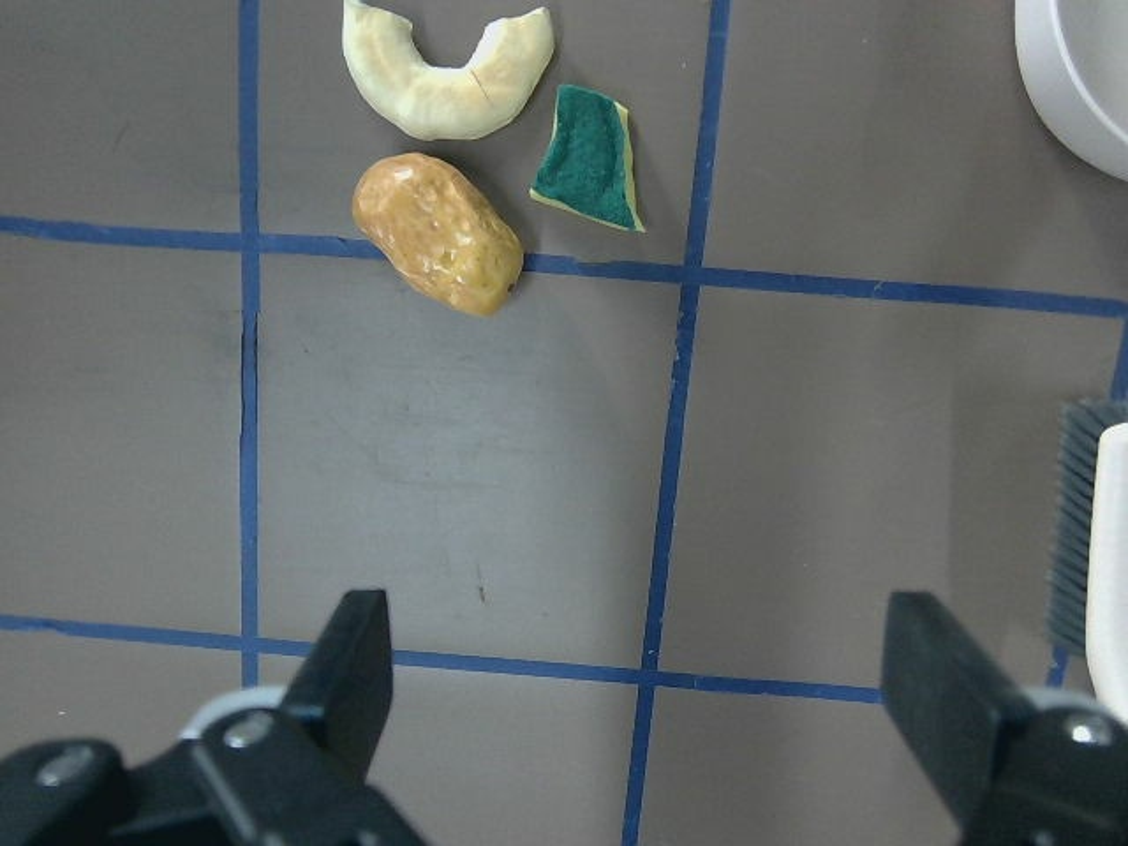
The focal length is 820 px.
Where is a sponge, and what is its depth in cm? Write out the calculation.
Pixel: (586, 177)
Opposite edges: (585, 215), (617, 103)
Apparent size = √((617 - 585)² + (215 - 103)²) = 116 px
Physical size ≈ 5.6 cm
Distance = focal length · physical size / apparent size = 820 · 5.6 / 116 = 39.6 cm
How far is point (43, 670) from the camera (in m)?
0.475
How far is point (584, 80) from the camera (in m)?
0.423
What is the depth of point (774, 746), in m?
0.468
